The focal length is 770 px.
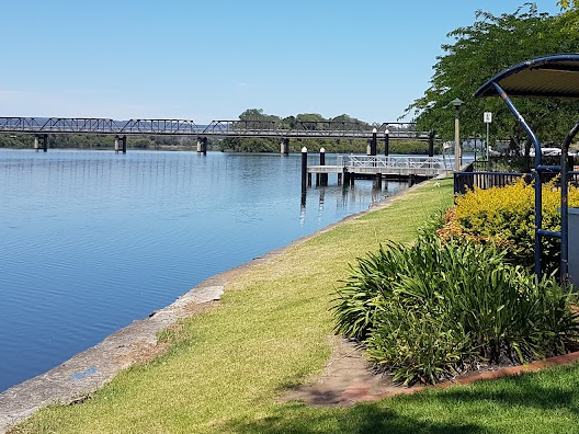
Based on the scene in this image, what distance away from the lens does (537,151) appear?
9053 mm

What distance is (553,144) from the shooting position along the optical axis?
157ft

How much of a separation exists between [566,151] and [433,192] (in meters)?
26.7

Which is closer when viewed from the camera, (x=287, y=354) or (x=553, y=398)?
(x=553, y=398)

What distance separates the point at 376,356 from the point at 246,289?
7.68 meters

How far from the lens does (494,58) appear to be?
118 feet

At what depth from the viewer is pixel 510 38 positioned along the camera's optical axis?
36377 mm

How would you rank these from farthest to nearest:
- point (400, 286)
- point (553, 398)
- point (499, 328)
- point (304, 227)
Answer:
point (304, 227) → point (400, 286) → point (499, 328) → point (553, 398)

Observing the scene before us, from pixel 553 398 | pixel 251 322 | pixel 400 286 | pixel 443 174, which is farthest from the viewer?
pixel 443 174

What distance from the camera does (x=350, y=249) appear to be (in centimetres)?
1827

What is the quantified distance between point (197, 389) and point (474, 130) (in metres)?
39.1

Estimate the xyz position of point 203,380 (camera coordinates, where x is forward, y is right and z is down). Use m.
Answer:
(9.36, -0.98, 1.90)

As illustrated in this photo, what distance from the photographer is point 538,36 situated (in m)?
34.6

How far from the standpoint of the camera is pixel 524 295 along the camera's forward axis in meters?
8.15

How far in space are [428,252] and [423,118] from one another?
4136 centimetres

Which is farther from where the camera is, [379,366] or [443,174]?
[443,174]

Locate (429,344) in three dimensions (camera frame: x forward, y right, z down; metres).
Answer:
(7.77, 1.41, 1.28)

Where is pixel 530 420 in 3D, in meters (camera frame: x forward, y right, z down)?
(6.10, 1.92, 1.61)

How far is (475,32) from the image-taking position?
3916 centimetres

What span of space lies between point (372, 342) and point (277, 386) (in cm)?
114

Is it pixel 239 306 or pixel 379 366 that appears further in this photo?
pixel 239 306

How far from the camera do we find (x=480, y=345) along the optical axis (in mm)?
7824

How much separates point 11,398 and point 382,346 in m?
4.95
